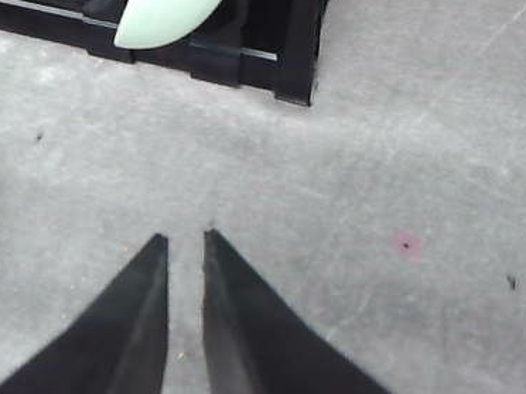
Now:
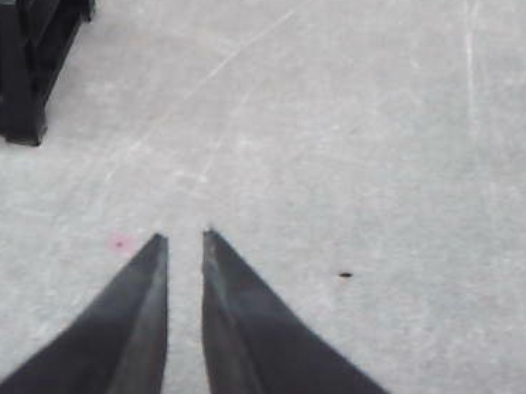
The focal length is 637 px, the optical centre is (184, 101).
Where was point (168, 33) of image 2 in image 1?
out of view
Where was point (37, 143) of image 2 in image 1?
[308, 104]
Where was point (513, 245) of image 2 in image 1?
out of view
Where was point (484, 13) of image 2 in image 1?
out of view
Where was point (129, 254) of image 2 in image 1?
[417, 260]
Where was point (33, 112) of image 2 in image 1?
[312, 78]
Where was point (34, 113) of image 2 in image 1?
[312, 79]
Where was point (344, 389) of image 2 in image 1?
on the gripper
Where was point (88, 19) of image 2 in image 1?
out of view
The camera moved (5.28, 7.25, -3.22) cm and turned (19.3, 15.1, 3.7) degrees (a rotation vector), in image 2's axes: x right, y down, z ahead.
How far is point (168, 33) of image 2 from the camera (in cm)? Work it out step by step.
Match in image 1: out of view, so can't triangulate
Depth ~ 36.9 cm
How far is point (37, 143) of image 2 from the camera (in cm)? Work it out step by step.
Match in image 1: (308, 104)
Lens distortion: small
With the camera's turn undone = (308, 104) rotated by (-19.3, -15.1, -3.7) degrees = (146, 324)
Shift in y = 324 - 143 = 181 px
Pixels from centre = 324 - 101 = 223 px
Depth = (focal length * move down - pixels from centre * move ahead) / shift = (637 * 7.25 - 223 * (-3.22)) / 181 = (4618.25 - (-718.06)) / 181 = 5336.31 / 181 = 29.5 cm
